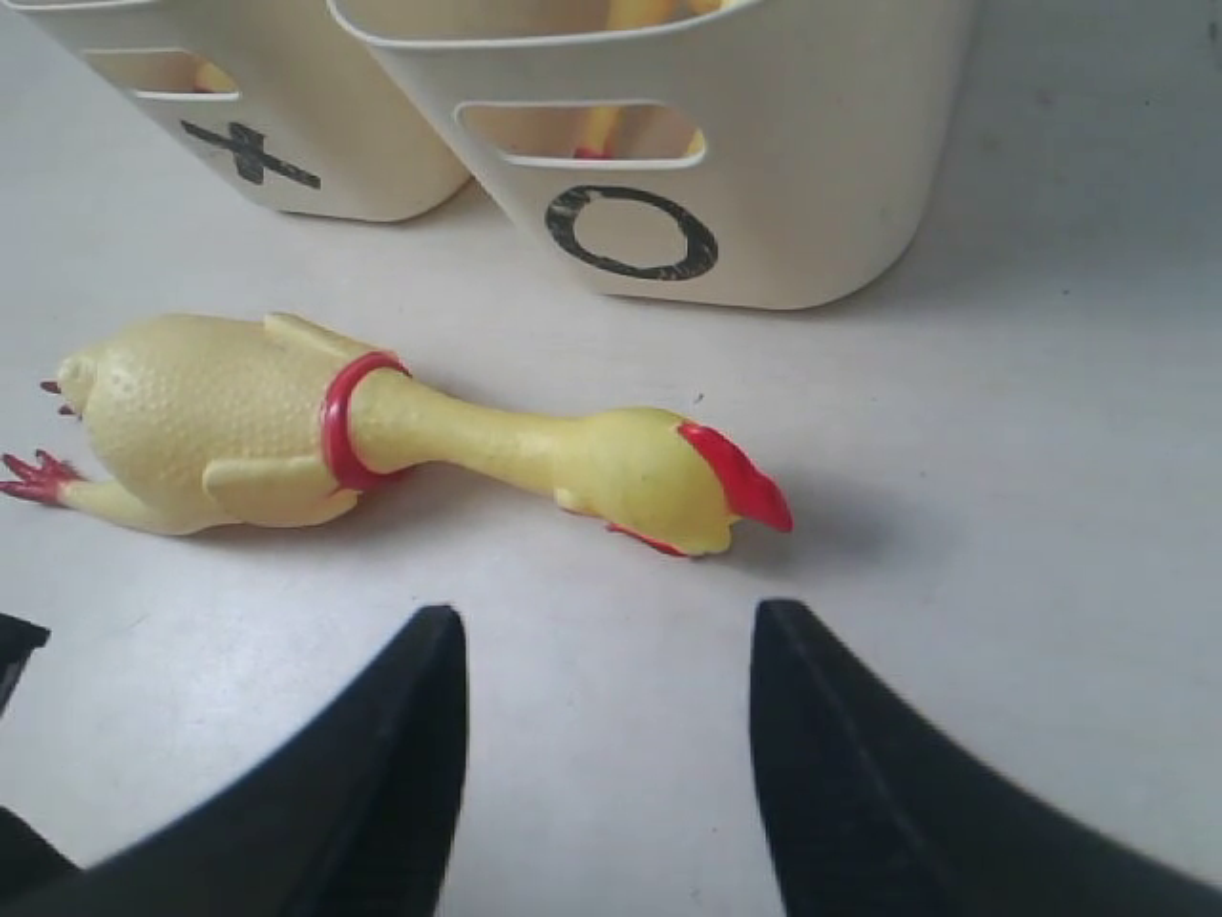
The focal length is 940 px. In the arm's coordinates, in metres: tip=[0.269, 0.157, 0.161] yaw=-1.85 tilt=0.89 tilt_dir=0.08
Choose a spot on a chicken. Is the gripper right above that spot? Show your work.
Chicken: pixel (222, 421)
Going straight down, the gripper lands at: (837, 794)
Gap right in the picture ≈ -0.198 m
Gap up in the picture ≈ 0.124 m
Picture right, in the arm's axes = (cos(yaw), sin(yaw)) = (cos(-1.85), sin(-1.85)) = (-0.276, -0.961)
Picture up, in the arm's axes = (-sin(yaw), cos(yaw)) = (0.961, -0.276)
Move = gap right * picture right + gap up * picture up = -0.198 * (-0.276, -0.961) + 0.124 * (0.961, -0.276) = (0.174, 0.156) m
New position = tip + move = (0.269, 0.157) + (0.174, 0.156) = (0.443, 0.313) m
Distance to move = sqrt(0.174^2 + 0.156^2) = 0.234 m
Lined up (within 0.02 m)? 0.234 >= 0.02, so no
